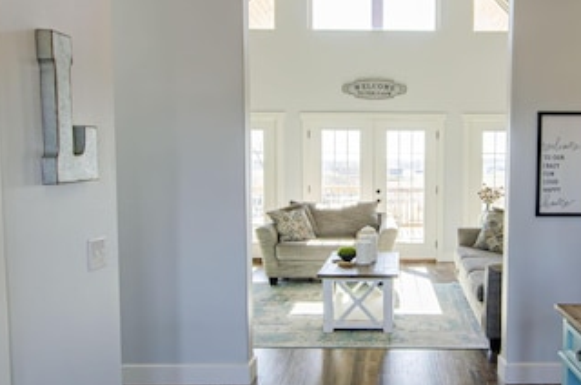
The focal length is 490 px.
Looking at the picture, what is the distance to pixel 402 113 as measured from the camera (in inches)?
264

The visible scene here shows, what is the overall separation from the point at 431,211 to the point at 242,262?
4085 mm

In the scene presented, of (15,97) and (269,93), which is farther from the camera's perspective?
(269,93)

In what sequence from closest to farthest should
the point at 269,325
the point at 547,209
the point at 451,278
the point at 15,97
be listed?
1. the point at 15,97
2. the point at 547,209
3. the point at 269,325
4. the point at 451,278

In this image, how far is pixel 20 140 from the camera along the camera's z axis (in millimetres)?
1855

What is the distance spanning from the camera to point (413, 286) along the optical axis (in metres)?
5.63

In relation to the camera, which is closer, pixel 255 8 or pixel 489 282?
pixel 489 282

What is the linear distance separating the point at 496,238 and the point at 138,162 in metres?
3.90

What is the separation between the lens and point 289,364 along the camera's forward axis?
3.79 meters

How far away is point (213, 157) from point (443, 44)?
4.42 meters

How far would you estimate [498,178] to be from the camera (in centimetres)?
655

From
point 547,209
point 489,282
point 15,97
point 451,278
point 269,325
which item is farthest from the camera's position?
point 451,278

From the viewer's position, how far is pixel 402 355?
3.76 m

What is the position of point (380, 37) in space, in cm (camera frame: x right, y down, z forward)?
(127, -215, 667)

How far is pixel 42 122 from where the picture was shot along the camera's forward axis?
194cm

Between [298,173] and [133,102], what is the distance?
380 cm

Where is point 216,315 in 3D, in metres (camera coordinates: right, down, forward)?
(-0.44, 0.80, 3.47)

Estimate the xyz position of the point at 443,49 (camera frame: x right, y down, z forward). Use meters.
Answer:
(2.13, -1.98, 6.49)

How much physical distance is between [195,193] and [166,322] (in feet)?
2.88

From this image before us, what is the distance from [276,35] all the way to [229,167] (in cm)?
408

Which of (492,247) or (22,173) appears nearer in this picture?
(22,173)

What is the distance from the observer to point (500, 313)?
12.1 ft

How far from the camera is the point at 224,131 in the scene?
3.35 metres
